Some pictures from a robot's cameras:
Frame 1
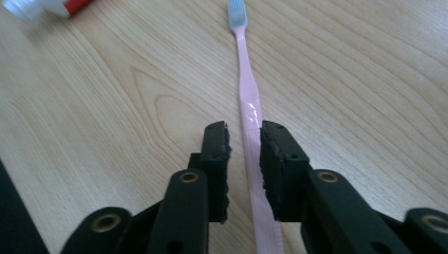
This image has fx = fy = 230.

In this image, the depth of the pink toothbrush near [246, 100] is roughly 14 centimeters.
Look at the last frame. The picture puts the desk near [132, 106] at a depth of 15 centimeters.
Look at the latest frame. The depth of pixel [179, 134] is 14 centimeters.
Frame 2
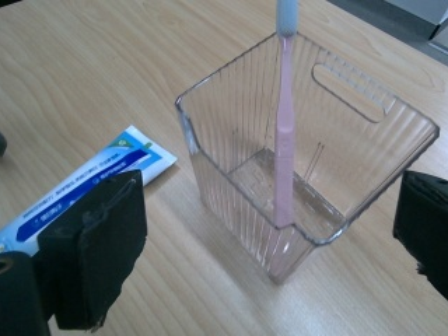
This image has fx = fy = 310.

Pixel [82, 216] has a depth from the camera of 7 centimeters.
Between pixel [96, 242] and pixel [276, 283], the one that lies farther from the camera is pixel [276, 283].
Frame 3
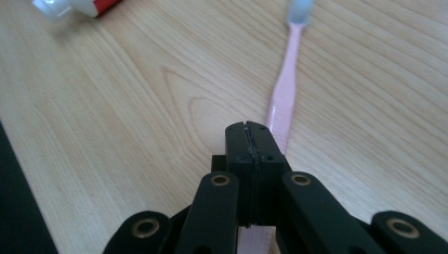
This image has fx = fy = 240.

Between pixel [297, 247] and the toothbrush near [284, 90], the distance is 9 centimeters.
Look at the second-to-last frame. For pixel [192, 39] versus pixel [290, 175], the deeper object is pixel [192, 39].
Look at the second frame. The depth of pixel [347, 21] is 39 centimeters.
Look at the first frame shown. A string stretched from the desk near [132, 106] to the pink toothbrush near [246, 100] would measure 7 centimeters.
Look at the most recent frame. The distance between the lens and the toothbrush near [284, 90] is 13 centimeters.
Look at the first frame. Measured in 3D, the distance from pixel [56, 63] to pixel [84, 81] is 3 centimeters.
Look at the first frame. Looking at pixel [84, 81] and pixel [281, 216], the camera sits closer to pixel [281, 216].
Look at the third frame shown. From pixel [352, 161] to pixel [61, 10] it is 20 centimeters.
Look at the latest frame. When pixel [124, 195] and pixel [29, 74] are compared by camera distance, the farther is pixel [29, 74].
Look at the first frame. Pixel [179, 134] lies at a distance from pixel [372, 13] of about 15 centimeters.
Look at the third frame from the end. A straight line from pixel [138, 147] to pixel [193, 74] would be 6 centimeters long.
